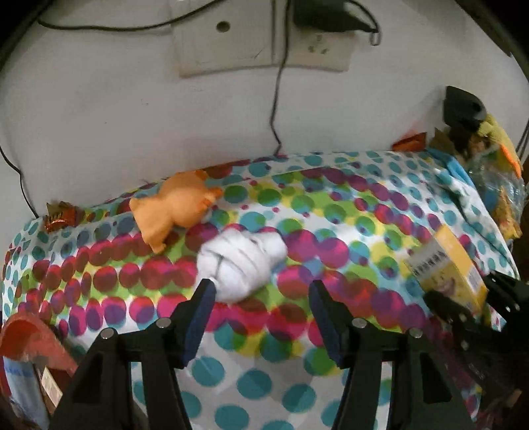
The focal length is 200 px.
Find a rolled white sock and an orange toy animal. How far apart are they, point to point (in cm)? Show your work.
Rolled white sock: at (241, 261), depth ≈ 13.2 cm
Orange toy animal: at (172, 208), depth ≈ 15.2 cm
Difference across the image ≈ 6.9 cm
Depth difference = 15.2 − 13.2 = 2.0 cm
Distance = √(difference across the image² + depth difference²) = √(6.9² + 2.0²) = 7.2 cm
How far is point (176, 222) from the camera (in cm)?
16.0
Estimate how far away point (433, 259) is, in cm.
12.5
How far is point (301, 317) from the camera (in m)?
0.142
